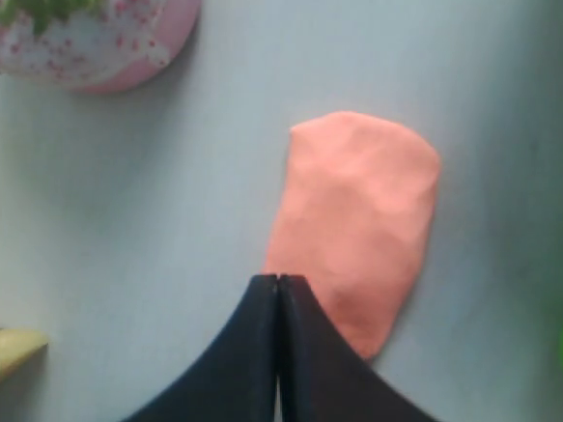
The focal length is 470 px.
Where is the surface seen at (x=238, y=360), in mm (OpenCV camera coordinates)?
(-7, 24, 79)

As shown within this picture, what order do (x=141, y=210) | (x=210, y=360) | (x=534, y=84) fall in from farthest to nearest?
1. (x=141, y=210)
2. (x=534, y=84)
3. (x=210, y=360)

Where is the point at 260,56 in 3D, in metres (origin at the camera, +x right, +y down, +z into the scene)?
(-0.006, -0.046, 0.138)

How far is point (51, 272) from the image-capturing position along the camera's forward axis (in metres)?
0.16

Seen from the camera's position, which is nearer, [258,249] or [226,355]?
[226,355]

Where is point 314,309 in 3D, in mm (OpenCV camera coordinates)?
(7, 20, 99)

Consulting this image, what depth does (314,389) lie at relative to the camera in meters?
0.07

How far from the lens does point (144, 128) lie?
14.7 cm

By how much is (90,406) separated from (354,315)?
9.3 cm

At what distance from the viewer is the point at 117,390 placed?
157 millimetres

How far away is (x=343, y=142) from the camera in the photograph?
0.13 metres

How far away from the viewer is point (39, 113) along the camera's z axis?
15.2 cm

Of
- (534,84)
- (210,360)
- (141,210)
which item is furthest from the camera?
(141,210)

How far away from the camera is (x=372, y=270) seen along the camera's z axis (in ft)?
0.42

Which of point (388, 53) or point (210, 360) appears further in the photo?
point (388, 53)

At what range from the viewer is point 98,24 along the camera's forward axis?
0.11 meters

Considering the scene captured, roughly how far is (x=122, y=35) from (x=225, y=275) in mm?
74

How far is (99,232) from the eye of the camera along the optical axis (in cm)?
15.3

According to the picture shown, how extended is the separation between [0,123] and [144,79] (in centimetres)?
5.6

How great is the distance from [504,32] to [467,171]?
0.126 ft

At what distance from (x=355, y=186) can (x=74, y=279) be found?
96mm

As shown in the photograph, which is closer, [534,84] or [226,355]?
[226,355]

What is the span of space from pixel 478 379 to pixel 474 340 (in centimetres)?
1.1
